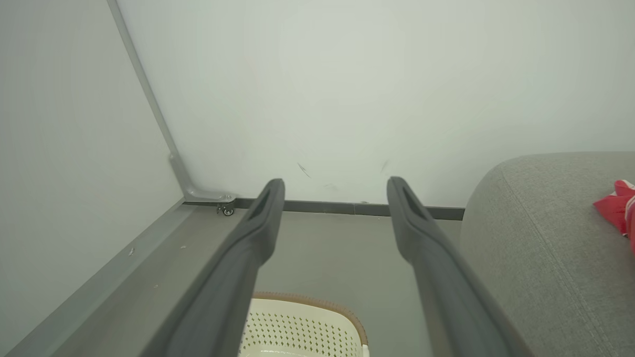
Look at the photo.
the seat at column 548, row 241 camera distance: 12 in
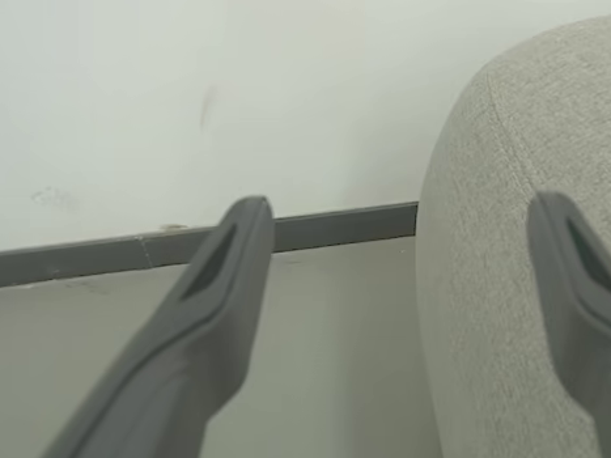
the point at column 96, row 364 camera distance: 27 in
